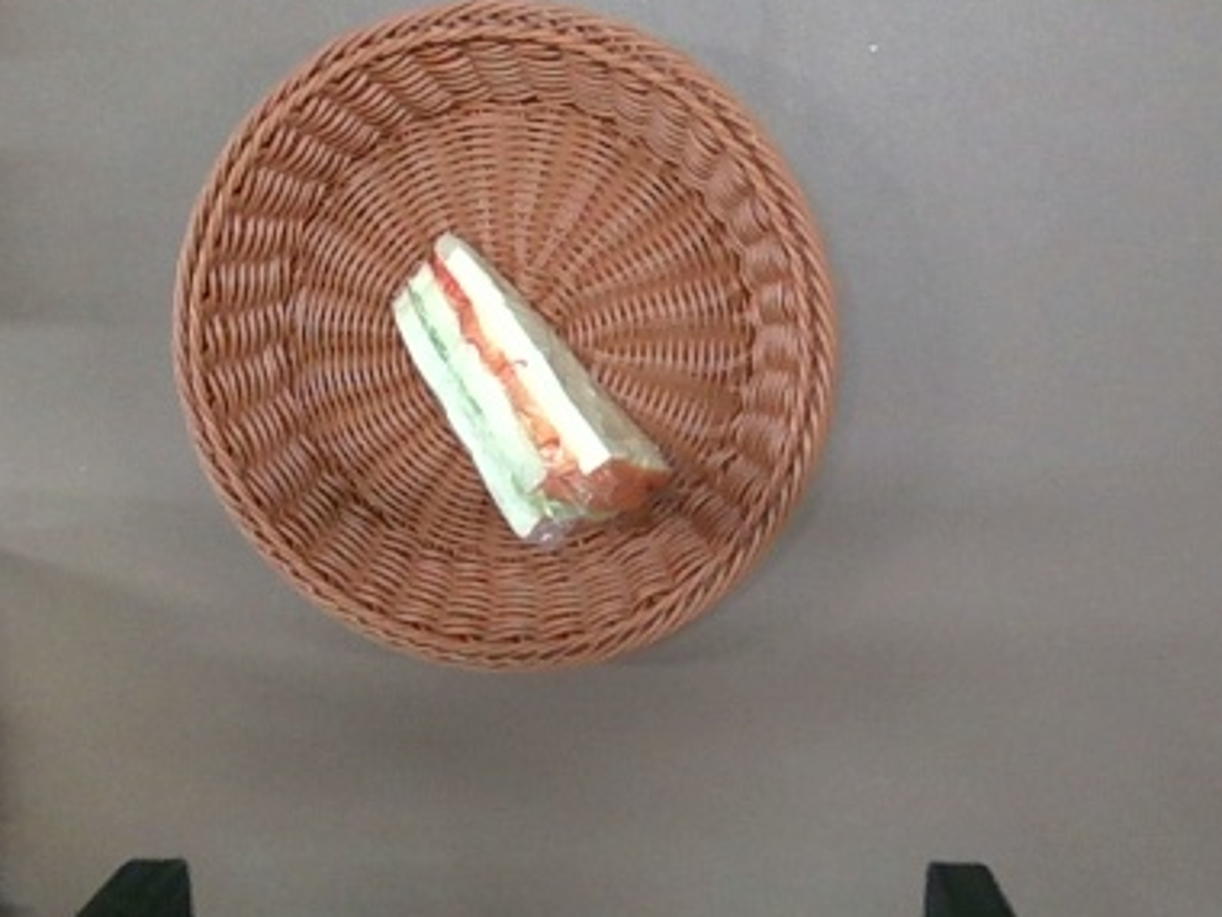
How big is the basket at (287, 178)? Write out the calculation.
True size ≈ 29.2 cm
Edge pixels: (269, 97), (744, 572)
Apparent size = √((744 − 269)² + (572 − 97)²) = 672 px
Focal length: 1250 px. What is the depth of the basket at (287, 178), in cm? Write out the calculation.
Depth = focal length × true size / apparent size = 1250 × 29.2 / 672 = 54.3 cm
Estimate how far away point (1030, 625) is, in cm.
61.9
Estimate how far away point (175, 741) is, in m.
0.655
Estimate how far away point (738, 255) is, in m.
0.573
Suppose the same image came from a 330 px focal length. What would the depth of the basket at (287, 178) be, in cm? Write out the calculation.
Depth = focal length × true size / apparent size = 330 × 29.2 / 672 = 14.3 cm
